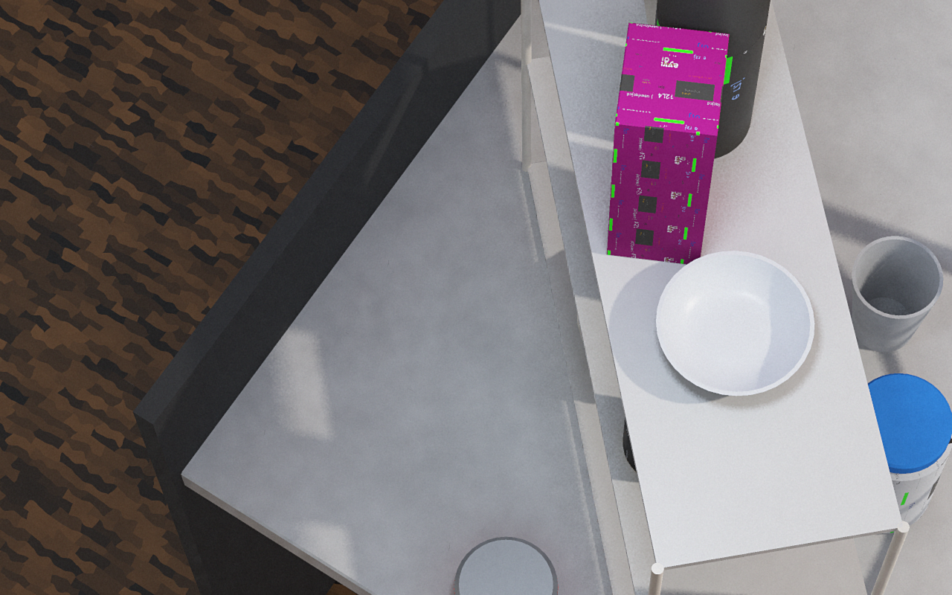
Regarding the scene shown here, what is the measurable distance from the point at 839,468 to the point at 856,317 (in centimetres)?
43.4

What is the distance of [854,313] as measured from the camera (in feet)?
7.37

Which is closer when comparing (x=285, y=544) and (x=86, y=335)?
(x=285, y=544)

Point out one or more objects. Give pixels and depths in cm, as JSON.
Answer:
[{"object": "cup", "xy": [893, 291], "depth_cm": 228.5}]

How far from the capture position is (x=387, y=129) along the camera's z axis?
2.25m

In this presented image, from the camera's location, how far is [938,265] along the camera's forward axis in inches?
86.82

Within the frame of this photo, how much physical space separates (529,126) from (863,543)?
0.45 meters

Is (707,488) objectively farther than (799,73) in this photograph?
No

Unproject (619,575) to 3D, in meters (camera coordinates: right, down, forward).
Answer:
(0.119, 0.230, 2.196)

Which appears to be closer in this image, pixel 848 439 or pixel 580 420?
pixel 848 439

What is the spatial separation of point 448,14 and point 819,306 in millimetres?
533

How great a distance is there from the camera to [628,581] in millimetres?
2193

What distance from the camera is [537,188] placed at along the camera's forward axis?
2343mm

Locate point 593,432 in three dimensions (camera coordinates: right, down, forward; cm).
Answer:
(10.0, 11.4, 224.8)

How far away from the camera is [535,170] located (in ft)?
7.71

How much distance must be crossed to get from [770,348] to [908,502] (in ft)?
1.11

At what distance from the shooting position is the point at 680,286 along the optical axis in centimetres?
186.8

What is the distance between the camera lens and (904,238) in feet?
7.27
